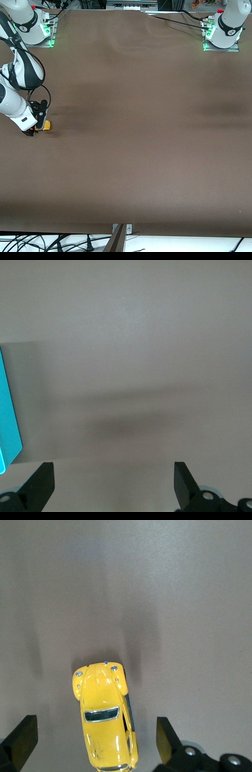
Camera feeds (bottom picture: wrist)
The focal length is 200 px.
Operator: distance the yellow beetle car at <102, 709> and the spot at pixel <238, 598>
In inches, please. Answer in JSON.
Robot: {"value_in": 6.0}
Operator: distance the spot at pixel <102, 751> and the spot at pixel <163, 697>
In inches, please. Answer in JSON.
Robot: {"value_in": 2.9}
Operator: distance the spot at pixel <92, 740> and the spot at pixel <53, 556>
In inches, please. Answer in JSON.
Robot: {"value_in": 6.4}
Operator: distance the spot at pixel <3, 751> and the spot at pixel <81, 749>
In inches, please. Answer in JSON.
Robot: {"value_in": 4.4}
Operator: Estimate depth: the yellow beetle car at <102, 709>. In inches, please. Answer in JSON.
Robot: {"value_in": 6.5}
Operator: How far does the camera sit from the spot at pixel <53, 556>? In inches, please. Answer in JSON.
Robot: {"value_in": 7.0}
